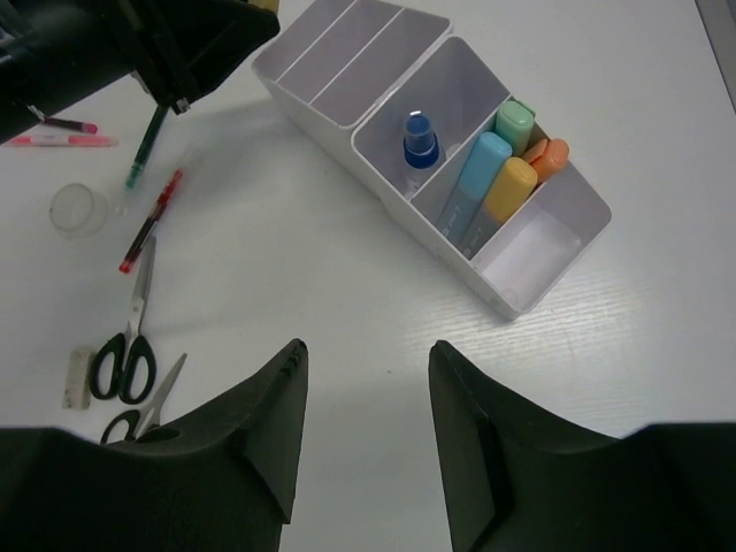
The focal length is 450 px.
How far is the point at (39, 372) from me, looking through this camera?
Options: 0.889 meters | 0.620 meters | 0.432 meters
0.432 meters
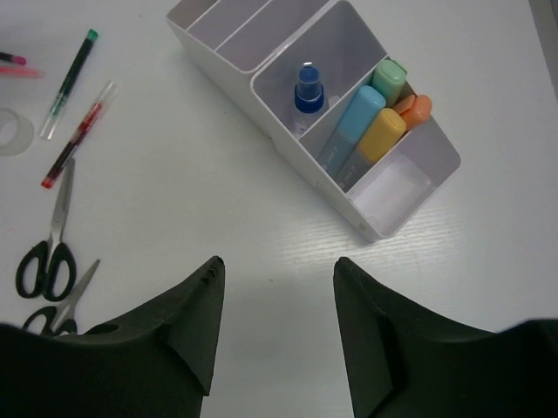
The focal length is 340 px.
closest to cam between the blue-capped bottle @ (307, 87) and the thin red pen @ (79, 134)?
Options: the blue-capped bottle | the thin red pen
the blue-capped bottle
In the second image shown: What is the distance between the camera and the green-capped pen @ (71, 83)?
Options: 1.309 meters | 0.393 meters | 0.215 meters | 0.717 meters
0.393 meters
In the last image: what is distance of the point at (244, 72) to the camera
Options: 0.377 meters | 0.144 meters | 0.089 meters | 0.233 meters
0.233 meters
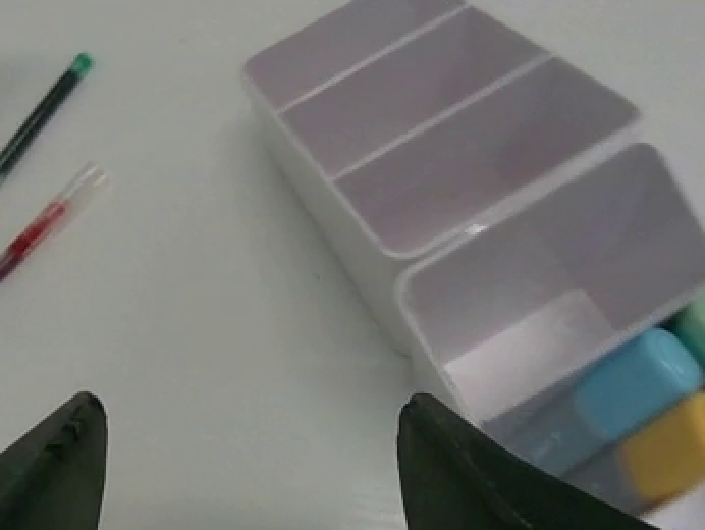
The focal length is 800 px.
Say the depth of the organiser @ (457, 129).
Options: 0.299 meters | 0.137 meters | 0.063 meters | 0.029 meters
0.299 meters
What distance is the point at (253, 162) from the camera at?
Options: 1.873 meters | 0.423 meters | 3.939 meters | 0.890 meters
0.423 meters
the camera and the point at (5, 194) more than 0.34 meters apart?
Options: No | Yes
Yes
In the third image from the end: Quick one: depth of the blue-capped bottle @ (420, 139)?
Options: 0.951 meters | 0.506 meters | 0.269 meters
0.269 meters
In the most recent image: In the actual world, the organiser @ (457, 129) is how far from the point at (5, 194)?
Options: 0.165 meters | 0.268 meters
0.268 meters
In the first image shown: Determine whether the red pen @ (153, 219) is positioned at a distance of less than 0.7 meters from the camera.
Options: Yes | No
Yes
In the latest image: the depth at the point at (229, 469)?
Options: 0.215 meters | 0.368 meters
0.368 meters
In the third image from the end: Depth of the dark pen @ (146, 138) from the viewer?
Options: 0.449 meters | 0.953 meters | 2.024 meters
0.449 meters
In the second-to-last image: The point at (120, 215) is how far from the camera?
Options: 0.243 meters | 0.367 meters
0.367 meters
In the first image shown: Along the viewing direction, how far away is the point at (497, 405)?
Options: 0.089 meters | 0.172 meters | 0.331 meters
0.089 meters
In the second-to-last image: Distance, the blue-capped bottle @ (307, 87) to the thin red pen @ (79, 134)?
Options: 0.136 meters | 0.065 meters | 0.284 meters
0.284 meters
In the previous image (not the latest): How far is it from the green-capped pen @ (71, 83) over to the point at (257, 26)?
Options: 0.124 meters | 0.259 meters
0.259 meters
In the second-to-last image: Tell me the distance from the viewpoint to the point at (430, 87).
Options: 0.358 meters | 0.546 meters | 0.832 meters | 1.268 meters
0.358 meters
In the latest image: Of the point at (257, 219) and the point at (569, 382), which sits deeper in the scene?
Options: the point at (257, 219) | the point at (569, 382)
the point at (257, 219)
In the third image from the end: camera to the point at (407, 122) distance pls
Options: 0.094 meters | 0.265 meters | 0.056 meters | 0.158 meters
0.265 meters
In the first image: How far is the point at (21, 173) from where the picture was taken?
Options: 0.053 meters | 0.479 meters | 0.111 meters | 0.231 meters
0.479 meters
